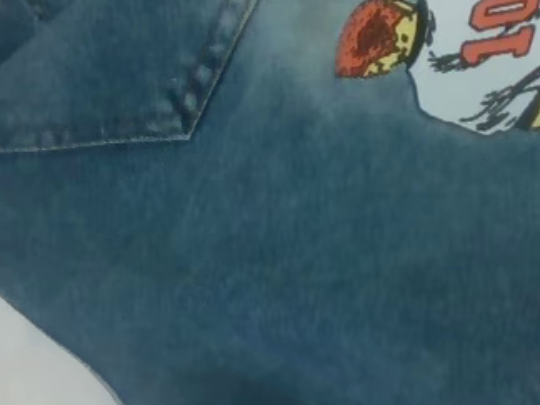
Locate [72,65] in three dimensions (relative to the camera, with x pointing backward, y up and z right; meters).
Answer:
(-0.207, 0.027, -0.039)

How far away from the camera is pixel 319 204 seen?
17.7cm

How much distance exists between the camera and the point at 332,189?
0.177 meters

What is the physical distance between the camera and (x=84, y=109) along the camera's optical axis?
0.205m

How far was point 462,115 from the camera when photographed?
0.167m

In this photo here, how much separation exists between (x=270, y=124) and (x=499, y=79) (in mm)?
44

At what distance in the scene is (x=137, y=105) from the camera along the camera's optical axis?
0.656ft

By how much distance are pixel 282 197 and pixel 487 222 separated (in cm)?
3.9

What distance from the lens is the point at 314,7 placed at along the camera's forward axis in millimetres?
188

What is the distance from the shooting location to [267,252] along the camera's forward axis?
179 millimetres

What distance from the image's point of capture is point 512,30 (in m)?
0.165

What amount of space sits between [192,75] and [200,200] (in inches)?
0.97

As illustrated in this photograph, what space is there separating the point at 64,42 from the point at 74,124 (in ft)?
0.057

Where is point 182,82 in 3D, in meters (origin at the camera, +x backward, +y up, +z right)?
(-0.197, 0.023, -0.017)

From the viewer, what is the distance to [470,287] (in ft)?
0.520

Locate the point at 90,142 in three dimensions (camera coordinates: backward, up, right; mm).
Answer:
(-204, 12, -36)
